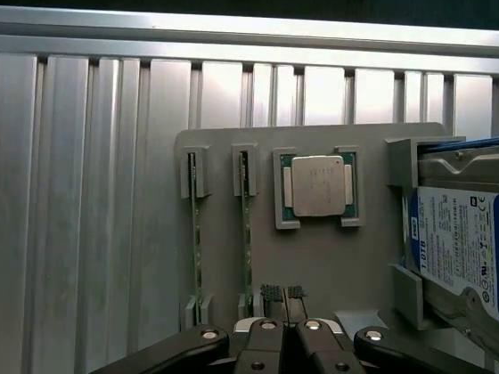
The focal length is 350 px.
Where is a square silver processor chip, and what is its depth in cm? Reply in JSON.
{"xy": [318, 175], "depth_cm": 24.9}
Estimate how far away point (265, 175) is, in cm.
26.3
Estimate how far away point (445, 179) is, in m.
0.200
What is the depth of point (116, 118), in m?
0.272
